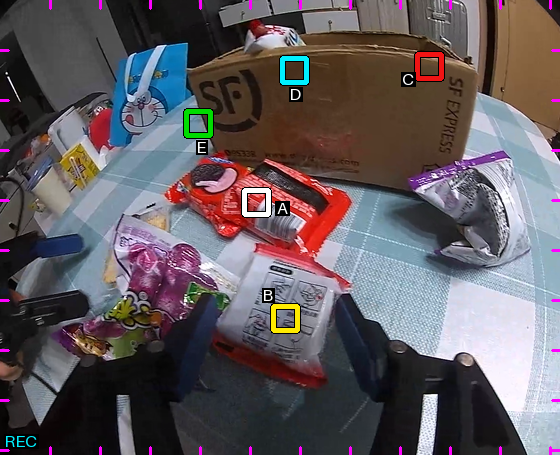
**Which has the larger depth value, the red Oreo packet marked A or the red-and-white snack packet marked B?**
red Oreo packet

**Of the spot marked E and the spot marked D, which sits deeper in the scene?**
spot marked E

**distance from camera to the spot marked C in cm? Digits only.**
10.0

